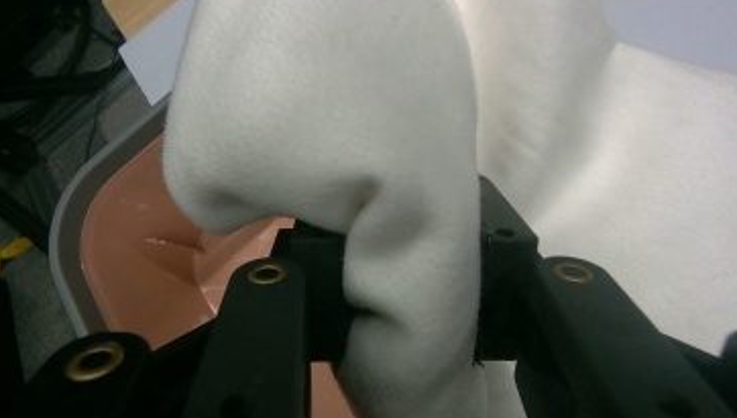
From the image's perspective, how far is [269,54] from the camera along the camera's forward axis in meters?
0.074

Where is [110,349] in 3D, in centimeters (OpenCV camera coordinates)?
(-3.7, 2.0, 6.2)

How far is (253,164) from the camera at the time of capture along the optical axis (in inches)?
3.04

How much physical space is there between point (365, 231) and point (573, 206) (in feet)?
0.555

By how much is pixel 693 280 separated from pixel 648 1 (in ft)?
0.487

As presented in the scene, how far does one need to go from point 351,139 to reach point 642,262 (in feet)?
0.627

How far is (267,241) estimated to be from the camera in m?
0.250

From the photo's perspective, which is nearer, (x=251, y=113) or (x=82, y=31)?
(x=251, y=113)

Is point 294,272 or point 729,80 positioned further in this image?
point 729,80

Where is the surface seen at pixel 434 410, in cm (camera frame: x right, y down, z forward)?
(1.3, 3.9, 8.4)

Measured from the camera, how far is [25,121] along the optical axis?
114.7 centimetres

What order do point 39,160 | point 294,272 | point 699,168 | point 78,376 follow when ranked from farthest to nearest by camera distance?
point 39,160 → point 699,168 → point 294,272 → point 78,376

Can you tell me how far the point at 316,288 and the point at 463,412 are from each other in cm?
3.9

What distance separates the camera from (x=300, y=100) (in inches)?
2.92

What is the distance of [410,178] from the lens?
0.246 feet

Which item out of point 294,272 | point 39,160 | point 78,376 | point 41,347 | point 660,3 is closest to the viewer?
point 78,376

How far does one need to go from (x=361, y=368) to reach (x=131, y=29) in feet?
1.206

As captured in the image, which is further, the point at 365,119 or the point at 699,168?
the point at 699,168

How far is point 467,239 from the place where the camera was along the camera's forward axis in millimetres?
79

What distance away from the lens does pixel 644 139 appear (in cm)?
22.2

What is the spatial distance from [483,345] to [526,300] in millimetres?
15

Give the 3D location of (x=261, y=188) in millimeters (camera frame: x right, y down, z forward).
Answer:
(-20, -4, 81)

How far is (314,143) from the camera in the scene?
0.247 feet
